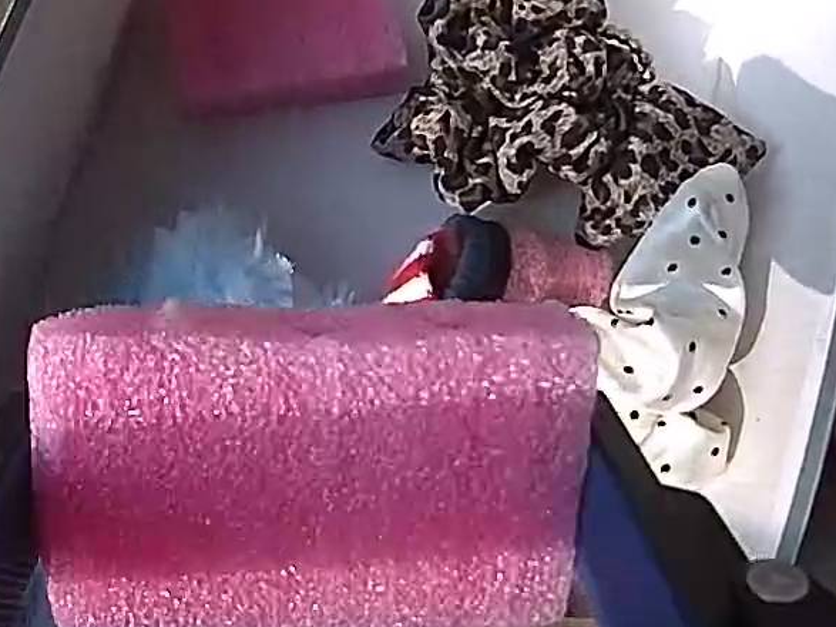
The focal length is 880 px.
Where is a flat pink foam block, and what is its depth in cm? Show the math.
Pixel: (284, 27)
Opposite edges: (168, 44), (397, 14)
Apparent size = √((397 − 168)² + (44 − 14)²) = 231 px
Real size ≈ 7.1 cm
Distance from the camera = focal length × real size / apparent size = 880 × 7.1 / 231 = 27.0 cm
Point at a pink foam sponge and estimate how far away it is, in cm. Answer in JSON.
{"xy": [312, 469], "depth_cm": 9.9}
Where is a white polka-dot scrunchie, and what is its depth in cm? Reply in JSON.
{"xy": [690, 327], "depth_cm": 20.1}
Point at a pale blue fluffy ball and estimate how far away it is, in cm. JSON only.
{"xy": [212, 262], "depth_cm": 22.3}
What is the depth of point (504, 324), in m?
0.10
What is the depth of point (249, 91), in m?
0.26
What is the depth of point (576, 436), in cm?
10.1
